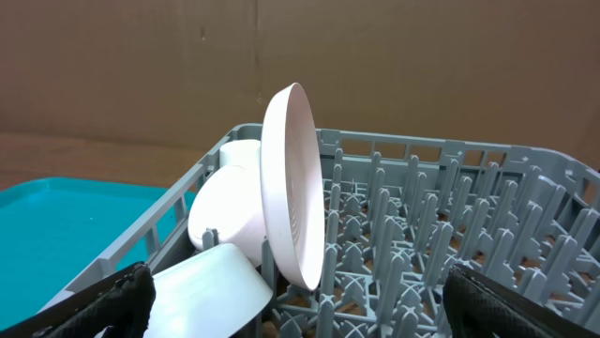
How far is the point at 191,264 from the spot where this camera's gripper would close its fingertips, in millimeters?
117

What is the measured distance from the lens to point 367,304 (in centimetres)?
29.0

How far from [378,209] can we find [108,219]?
0.362m

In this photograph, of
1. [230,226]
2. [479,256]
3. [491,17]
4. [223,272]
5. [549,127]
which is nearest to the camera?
[223,272]

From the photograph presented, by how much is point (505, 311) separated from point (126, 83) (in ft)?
2.366

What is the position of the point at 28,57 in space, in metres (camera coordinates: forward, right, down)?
(0.636, -0.568, -0.232)

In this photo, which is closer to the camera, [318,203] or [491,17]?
[318,203]

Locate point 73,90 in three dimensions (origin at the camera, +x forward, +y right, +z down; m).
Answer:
(0.653, -0.486, -0.167)

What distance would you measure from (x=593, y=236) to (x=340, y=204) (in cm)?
30.9

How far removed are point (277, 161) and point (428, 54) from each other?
18.03 inches

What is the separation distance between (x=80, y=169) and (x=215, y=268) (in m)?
0.512

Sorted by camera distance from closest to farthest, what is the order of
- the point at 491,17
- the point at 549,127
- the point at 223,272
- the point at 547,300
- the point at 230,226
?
the point at 223,272, the point at 230,226, the point at 547,300, the point at 491,17, the point at 549,127

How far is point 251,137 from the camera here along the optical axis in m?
0.501

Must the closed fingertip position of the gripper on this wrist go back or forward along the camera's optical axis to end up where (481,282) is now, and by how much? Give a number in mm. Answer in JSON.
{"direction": "back", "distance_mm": 18}

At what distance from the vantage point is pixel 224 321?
17.0 centimetres

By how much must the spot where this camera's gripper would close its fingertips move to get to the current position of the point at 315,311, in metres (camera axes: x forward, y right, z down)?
(0.175, 0.017, 0.093)

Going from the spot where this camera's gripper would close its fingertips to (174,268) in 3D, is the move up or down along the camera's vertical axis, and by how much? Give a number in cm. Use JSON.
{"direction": "down", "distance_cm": 2.7}

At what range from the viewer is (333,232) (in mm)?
298

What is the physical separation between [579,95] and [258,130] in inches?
22.25

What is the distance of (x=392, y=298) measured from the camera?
252mm

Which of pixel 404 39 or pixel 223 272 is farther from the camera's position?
pixel 404 39

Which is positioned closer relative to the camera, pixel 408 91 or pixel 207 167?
pixel 207 167

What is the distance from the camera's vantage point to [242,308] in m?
0.179

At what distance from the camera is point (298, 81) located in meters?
0.583

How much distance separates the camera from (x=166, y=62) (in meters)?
0.598

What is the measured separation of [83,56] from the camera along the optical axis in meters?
0.617

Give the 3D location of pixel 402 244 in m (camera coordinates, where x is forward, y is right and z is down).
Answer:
(0.382, 0.133, 0.097)
